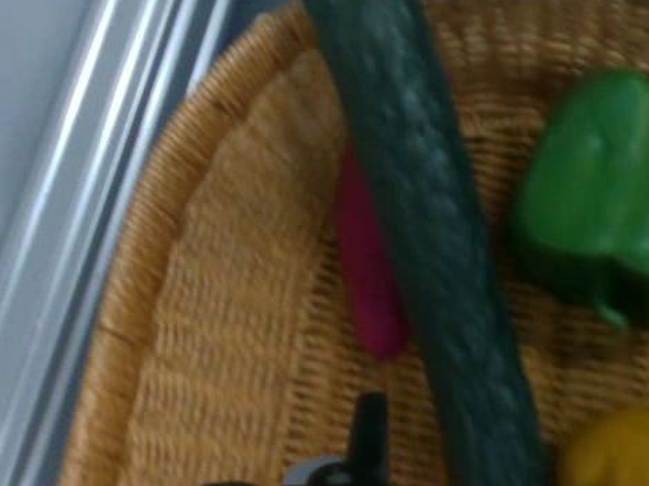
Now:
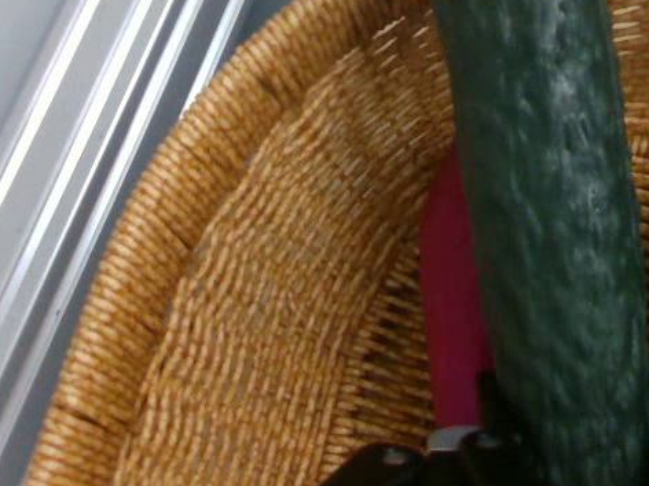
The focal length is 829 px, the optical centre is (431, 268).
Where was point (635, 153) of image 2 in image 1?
[491, 130]
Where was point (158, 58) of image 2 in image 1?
[158, 70]
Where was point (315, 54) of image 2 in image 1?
[250, 81]
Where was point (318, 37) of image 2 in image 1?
[250, 70]
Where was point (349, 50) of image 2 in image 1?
[275, 75]
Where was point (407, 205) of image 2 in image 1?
[334, 179]
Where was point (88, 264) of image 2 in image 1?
[119, 236]
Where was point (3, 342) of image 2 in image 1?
[61, 300]
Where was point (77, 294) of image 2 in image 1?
[113, 260]
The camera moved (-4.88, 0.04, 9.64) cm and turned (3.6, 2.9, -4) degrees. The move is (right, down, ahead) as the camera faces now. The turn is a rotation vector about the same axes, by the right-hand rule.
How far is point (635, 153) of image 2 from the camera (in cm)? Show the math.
In image 1: (491, 130)
Lens distortion: small
Without the rotation = (491, 130) rotated by (-3.6, -2.9, 4) degrees = (456, 186)
Parallax in x = 456 − 635 = -179 px
Pixels from centre = 456 − 431 = 25 px
Depth = (focal length × move right − pixels from centre × move ahead) / parallax = (829 × (-4.88) − 25 × 9.64) / (-179) = (-4045.52 − 241) / (-179) = -4286.52 / (-179) = 23.9 cm
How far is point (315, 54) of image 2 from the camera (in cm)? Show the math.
In image 1: (250, 81)
Lens distortion: small
Without the rotation = (250, 81) rotated by (-3.6, -2.9, 4) degrees = (220, 120)
Parallax in x = 220 − 315 = -95 px
Pixels from centre = 220 − 431 = -211 px
Depth = (focal length × move right − pixels from centre × move ahead) / parallax = (829 × (-4.88) − (-211) × 9.64) / (-95) = (-4045.52 − (-2034.04)) / (-95) = -2011.48 / (-95) = 21.2 cm
